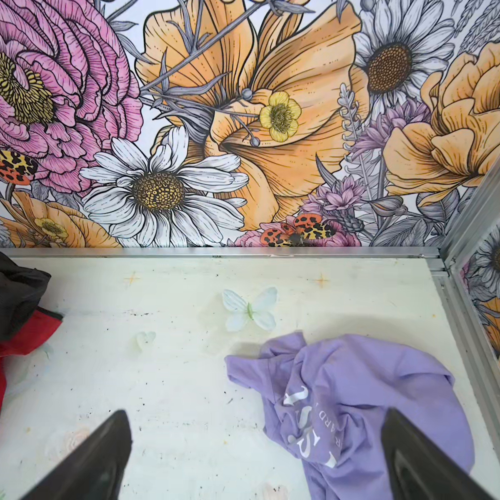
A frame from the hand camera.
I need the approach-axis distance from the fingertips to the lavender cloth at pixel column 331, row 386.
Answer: 18.3 centimetres.
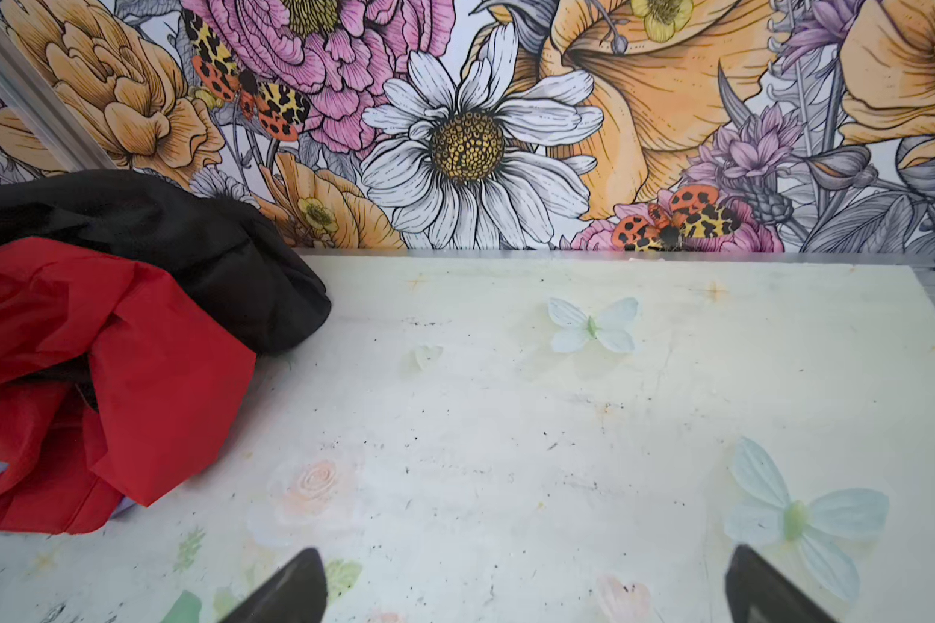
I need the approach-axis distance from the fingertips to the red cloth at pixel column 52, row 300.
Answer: 22.0 centimetres.
